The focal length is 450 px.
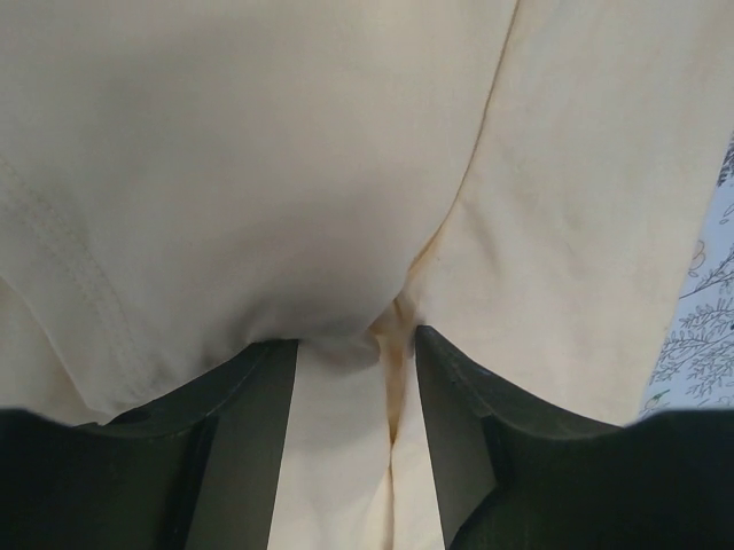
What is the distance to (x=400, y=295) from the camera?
147 millimetres

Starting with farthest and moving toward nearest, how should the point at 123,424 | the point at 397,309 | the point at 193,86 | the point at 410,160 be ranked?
1. the point at 397,309
2. the point at 410,160
3. the point at 193,86
4. the point at 123,424

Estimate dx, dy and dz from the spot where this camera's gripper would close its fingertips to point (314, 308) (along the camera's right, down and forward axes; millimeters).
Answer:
(-12, -9, -13)

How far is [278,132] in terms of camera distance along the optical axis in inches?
4.47

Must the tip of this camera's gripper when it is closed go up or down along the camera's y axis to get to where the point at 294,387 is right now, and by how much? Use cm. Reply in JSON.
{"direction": "down", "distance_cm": 1.9}

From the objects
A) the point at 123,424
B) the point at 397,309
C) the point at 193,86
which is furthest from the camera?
the point at 397,309

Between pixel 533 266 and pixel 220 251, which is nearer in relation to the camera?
pixel 220 251

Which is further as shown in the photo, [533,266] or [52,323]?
[533,266]

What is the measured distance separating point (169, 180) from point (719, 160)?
0.19 meters

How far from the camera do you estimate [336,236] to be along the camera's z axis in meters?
0.13

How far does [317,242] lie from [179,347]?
1.98 inches

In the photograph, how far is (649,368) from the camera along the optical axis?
0.21 meters

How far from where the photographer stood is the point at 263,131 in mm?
113

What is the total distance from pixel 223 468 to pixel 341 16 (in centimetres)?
9.9

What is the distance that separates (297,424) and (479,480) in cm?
10.1

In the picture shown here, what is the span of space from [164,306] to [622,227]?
15.8cm

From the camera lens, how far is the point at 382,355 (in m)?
0.16

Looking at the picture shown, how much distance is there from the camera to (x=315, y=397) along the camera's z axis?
0.519 feet

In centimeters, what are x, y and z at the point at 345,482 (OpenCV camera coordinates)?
(-0.5, 8.6, 18.8)

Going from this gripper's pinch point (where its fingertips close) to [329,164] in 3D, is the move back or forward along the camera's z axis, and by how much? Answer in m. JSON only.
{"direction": "back", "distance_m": 0.029}

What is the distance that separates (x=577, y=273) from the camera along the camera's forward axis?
0.17 metres

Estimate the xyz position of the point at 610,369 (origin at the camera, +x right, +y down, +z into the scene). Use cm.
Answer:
(11.5, 4.1, 20.2)

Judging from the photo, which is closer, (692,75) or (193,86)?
(193,86)

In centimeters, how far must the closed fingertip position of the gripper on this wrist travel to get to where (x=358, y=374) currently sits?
1.8

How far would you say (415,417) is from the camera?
17.8 cm

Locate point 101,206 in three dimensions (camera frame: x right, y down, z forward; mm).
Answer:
(-64, -18, 112)

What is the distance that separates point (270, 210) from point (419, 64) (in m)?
0.05
